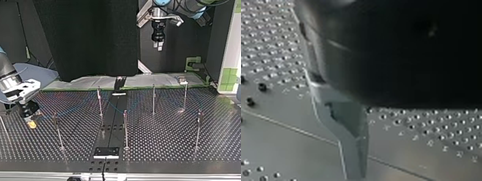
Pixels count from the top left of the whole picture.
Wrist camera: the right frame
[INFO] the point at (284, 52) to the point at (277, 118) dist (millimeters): 123
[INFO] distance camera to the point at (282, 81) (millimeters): 654
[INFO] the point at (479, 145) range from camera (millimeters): 612
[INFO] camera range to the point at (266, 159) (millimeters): 561
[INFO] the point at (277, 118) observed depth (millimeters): 607
